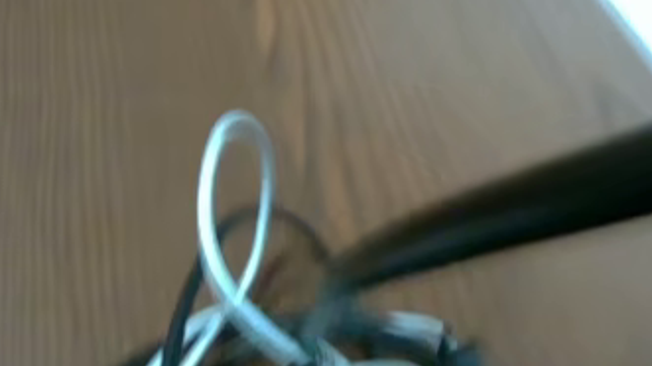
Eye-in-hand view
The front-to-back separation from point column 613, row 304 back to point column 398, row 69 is 6.0 centimeters.
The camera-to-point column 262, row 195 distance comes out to 26.7 centimeters.
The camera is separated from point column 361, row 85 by 33.5 centimeters.
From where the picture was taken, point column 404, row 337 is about 24.4 centimeters away.
